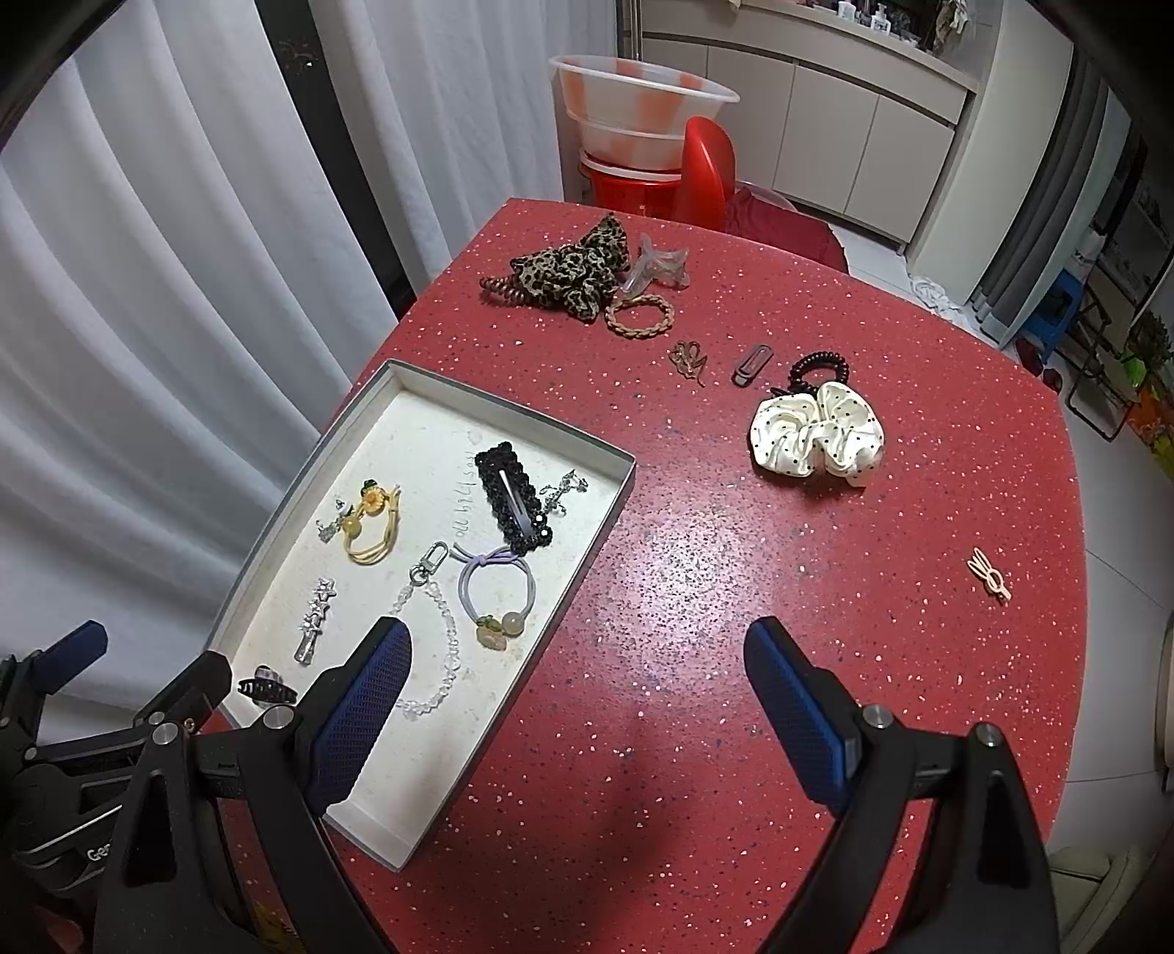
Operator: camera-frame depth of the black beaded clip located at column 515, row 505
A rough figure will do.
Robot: ~29 centimeters.
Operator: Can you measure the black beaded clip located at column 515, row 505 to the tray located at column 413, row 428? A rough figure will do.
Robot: ~11 centimeters.
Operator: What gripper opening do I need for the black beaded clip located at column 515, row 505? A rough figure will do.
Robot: ~3 centimeters.
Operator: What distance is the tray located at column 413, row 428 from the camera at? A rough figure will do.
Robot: ~32 centimeters.
